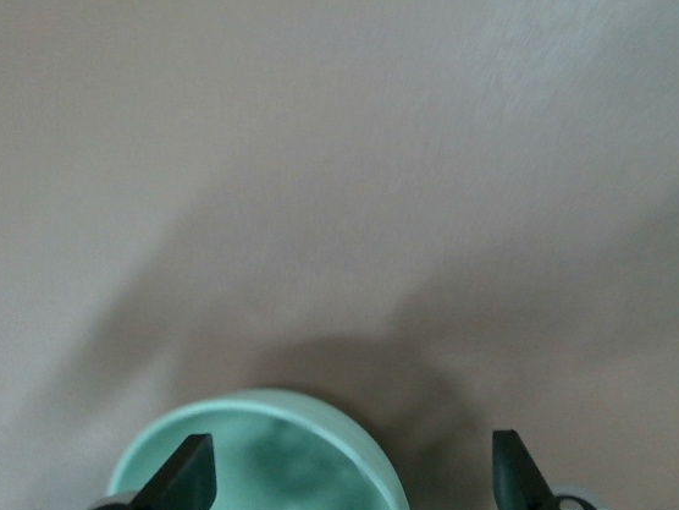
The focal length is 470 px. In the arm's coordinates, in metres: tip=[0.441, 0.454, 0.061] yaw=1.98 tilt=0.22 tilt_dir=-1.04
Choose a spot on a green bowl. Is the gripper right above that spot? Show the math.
Green bowl: pixel (308, 486)
Spot straight below the gripper: (391, 371)
Gap right in the picture ≈ -0.041 m
Gap up in the picture ≈ -0.059 m
Picture right, in the arm's axes = (cos(yaw), sin(yaw)) = (cos(1.98), sin(1.98)) = (-0.398, 0.917)
Picture up, in the arm's axes = (-sin(yaw), cos(yaw)) = (-0.917, -0.398)
Move = gap right × picture right + gap up × picture up = -0.041 × (-0.398, 0.917) + (-0.059) × (-0.917, -0.398) = (0.070, -0.014) m
Target = tip + move = (0.441, 0.454) + (0.070, -0.014) = (0.511, 0.440) m
Distance to move = √(0.070² + (-0.014)²) = 0.071 m
Lined up (within 0.02 m)? 0.071 ≥ 0.02, so no
